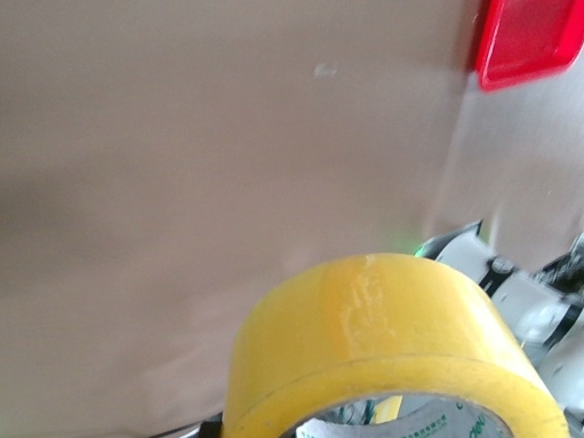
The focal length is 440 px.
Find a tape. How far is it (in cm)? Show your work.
Location: (381, 325)
Endpoints: (228, 392), (549, 394)
Apparent size = √((549 - 228)² + (394 - 392)²) = 321 px
Actual size ≈ 9.4 cm
Depth = focal length · actual size / apparent size = 440 · 9.4 / 321 = 12.9 cm
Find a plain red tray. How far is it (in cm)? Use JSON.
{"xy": [533, 39], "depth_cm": 76.3}
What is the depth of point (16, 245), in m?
0.486
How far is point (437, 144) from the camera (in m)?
0.782
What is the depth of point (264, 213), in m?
0.654
